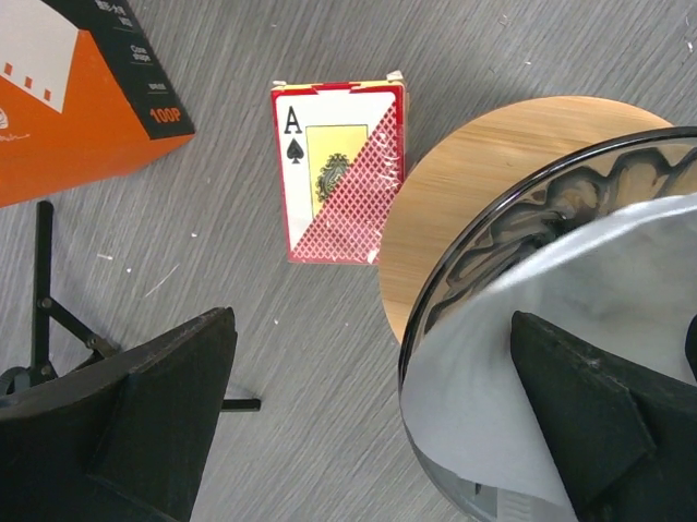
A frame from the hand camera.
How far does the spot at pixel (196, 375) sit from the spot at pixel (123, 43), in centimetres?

about 19.1 cm

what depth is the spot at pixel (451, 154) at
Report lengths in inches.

about 6.1 in

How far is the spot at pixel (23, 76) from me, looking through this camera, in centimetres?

about 17.5 cm

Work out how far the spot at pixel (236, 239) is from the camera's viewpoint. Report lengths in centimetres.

about 28.9 cm

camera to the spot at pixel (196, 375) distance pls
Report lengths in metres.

about 0.121 m

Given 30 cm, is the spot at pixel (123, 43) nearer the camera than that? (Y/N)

Y

